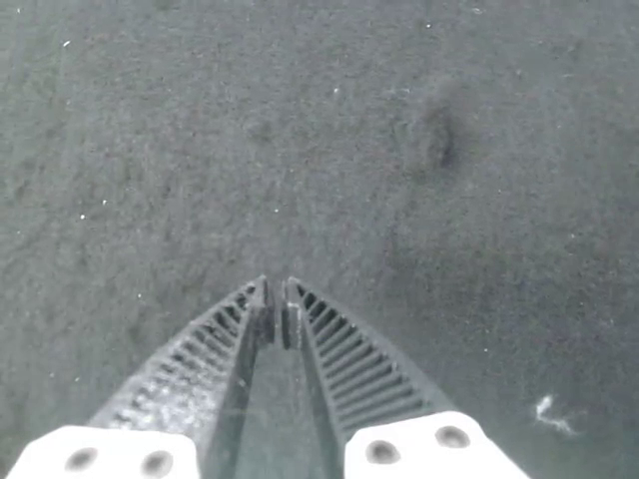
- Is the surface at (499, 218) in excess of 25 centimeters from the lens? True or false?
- false
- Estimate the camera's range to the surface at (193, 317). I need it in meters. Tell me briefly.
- In this image, the depth of the surface at (193, 317) is roughly 0.176 meters.
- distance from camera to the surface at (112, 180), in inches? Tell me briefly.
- Along the camera's viewing axis, the surface at (112, 180) is 7.7 inches out.
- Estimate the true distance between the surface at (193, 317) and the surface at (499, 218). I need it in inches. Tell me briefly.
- The distance of the surface at (193, 317) from the surface at (499, 218) is about 4.8 inches.
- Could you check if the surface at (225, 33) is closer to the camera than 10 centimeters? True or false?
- false
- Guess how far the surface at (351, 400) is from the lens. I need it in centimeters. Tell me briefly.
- Seen from the camera, the surface at (351, 400) lies at a depth of 8.8 centimeters.
